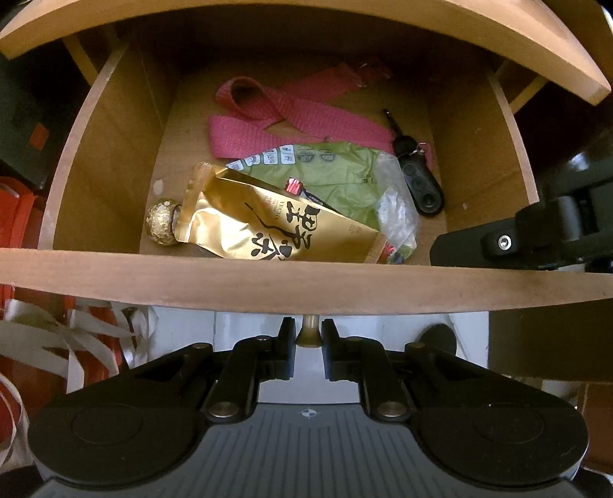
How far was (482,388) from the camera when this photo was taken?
6.2 centimetres

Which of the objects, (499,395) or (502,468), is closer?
(502,468)

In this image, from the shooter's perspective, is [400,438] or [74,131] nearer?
[400,438]

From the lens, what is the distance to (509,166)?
16.2 centimetres

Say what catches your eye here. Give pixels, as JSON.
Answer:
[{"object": "gold foil ball", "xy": [161, 226]}, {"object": "green plastic bag", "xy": [337, 180]}, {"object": "gold foil pouch", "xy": [268, 226]}, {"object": "drawer knob", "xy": [309, 333]}, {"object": "wooden drawer", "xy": [307, 282]}, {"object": "pink webbing strap", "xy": [291, 115]}]

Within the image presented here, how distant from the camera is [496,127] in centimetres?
16.9

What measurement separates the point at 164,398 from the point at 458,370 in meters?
0.09

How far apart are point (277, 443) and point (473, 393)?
51 mm

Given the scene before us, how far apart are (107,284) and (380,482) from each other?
4.66 inches

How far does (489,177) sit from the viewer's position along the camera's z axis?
0.19m

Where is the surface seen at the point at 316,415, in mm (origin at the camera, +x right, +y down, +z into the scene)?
(3, 35, 62)

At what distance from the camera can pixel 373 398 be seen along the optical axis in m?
0.07

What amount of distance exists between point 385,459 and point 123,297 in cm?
10.9

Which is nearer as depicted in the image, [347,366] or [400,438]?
[400,438]

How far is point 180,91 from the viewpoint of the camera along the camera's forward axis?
9.63 inches

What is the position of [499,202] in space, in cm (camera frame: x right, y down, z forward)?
(14.7, -4.8, 17.8)

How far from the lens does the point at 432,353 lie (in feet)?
0.29

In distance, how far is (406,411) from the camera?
0.06m
